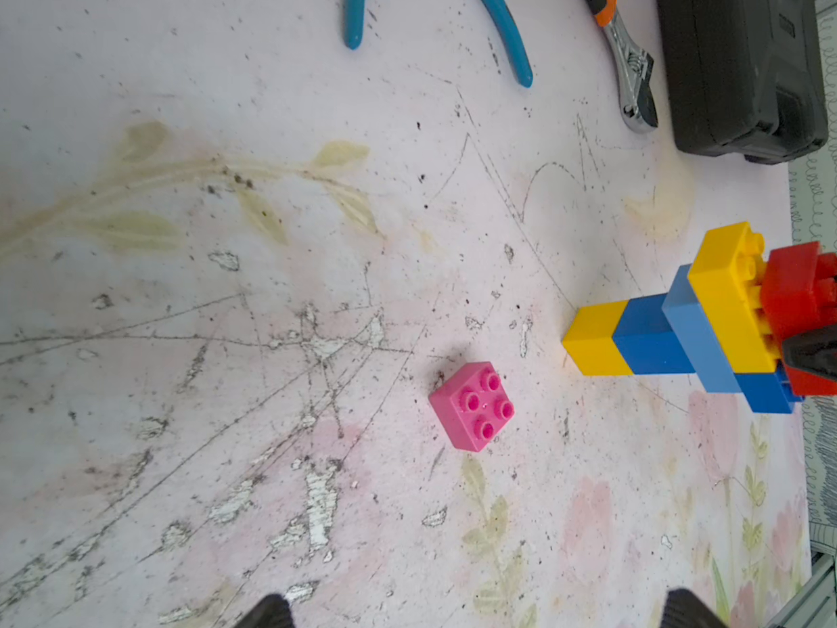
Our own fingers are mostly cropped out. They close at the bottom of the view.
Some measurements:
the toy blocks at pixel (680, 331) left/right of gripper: Right.
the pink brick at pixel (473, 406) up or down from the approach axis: Down.
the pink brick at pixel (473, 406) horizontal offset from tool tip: 0.002 m left.
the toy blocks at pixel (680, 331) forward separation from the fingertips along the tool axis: 0.157 m.
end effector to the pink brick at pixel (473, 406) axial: 0.128 m.
